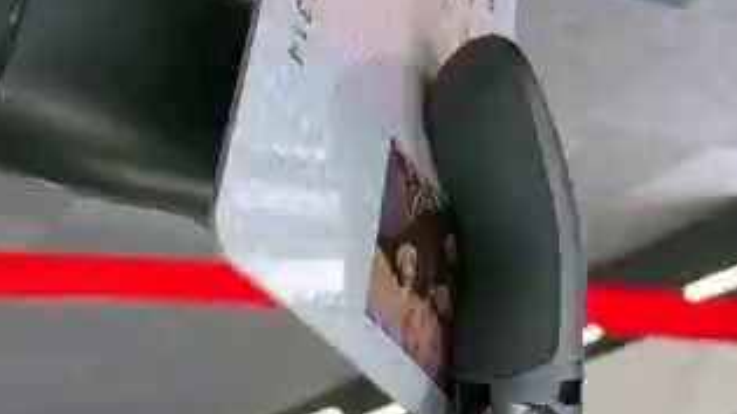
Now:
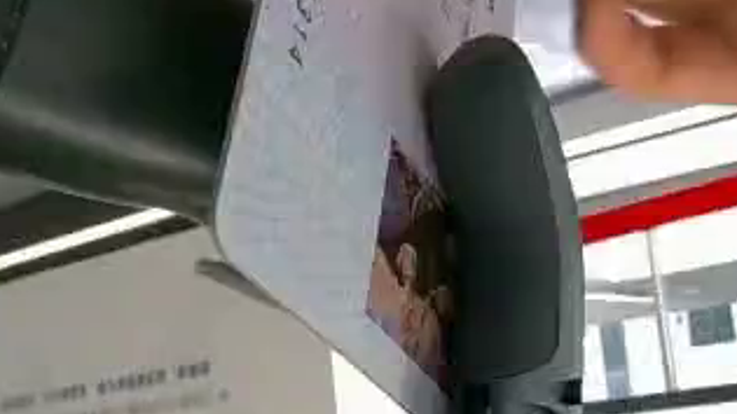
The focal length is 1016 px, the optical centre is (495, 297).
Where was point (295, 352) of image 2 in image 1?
out of view
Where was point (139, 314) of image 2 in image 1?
out of view
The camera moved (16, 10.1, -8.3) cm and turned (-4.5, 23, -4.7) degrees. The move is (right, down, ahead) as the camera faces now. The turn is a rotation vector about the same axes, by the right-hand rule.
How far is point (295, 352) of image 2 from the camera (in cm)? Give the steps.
In image 1: out of view, so can't triangulate
Depth by eye ~ 342.1 cm
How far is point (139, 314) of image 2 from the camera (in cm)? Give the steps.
In image 1: out of view, so can't triangulate
Depth by eye ~ 385.1 cm
